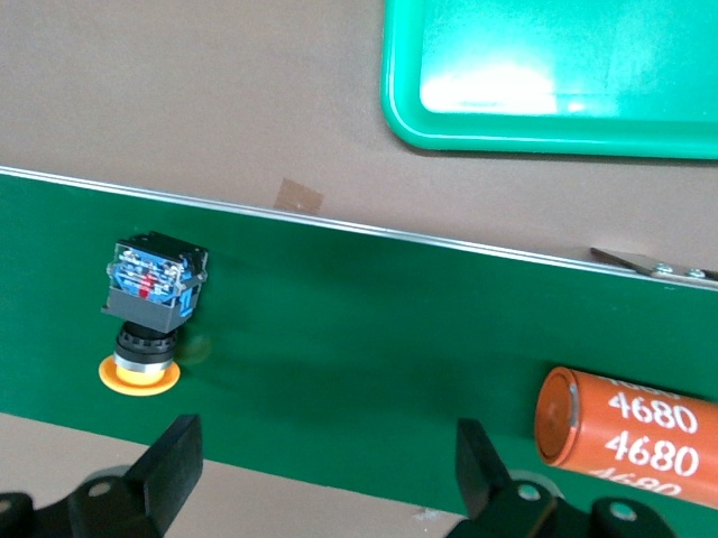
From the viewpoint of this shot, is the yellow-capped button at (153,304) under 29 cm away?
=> Yes.
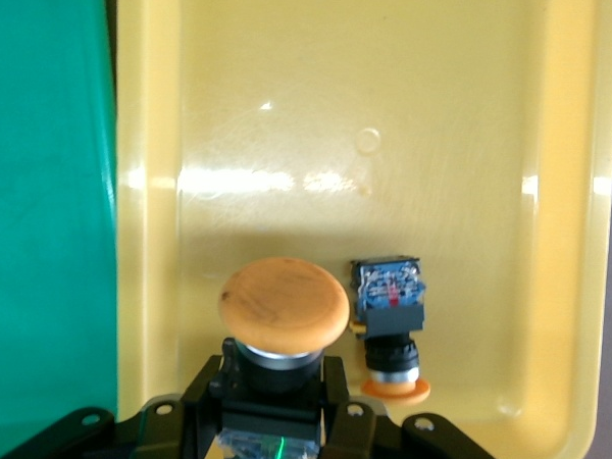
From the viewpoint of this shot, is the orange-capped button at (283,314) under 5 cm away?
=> No.
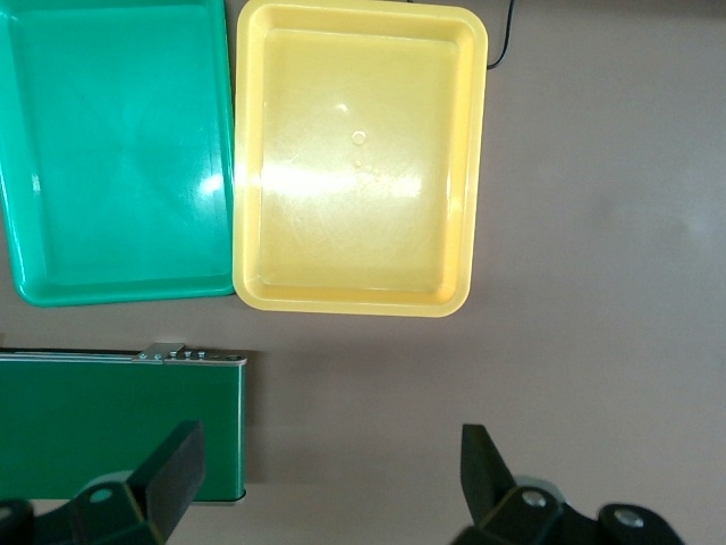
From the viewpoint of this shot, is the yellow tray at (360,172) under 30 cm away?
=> No.
